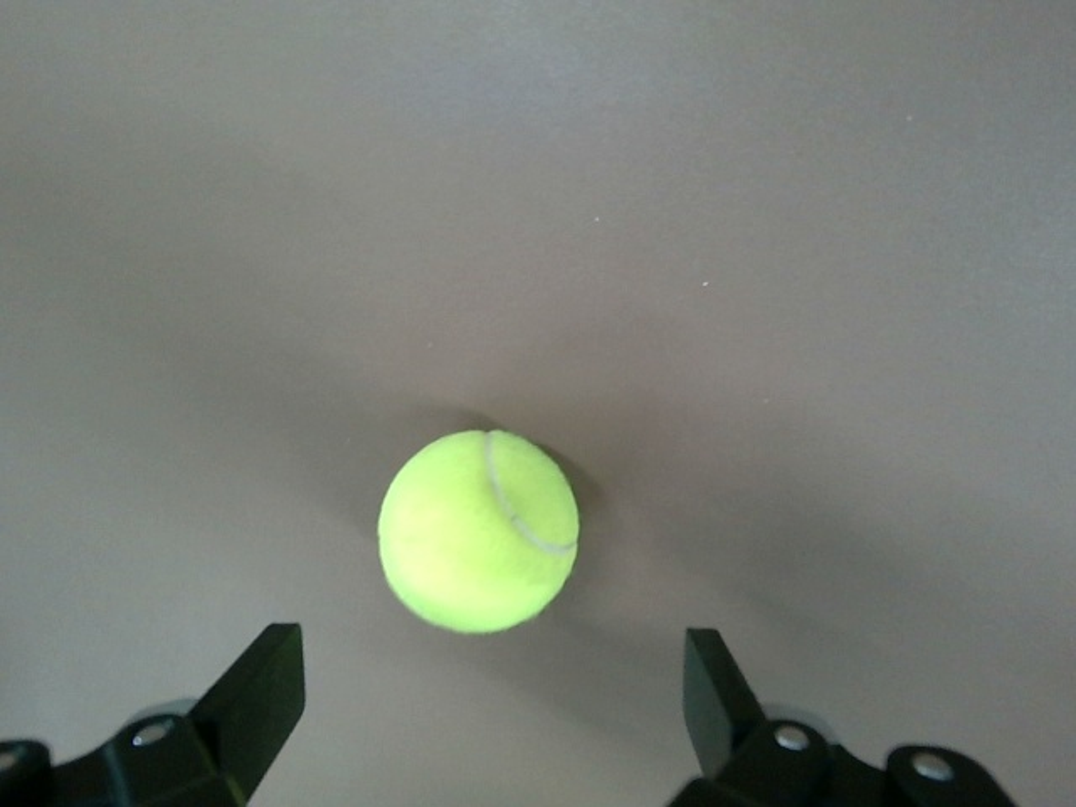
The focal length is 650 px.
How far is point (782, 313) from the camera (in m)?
0.208
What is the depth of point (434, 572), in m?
0.183
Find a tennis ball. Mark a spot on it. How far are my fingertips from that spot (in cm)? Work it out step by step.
Where the fingertips would meet: pixel (499, 643), depth ≈ 16.4 cm
Tennis ball: pixel (479, 516), depth ≈ 18.5 cm
Ahead = object depth - fingertip depth = 18.5 - 16.4 = 2.1 cm
Right of the fingertips ≈ -0.7 cm
Down from the fingertips ≈ -2.8 cm
Total distance = √(ahead² + right² + down²) = √(2.1² + (-0.7)² + (-2.8)²) = 3.6 cm
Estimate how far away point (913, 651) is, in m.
0.234
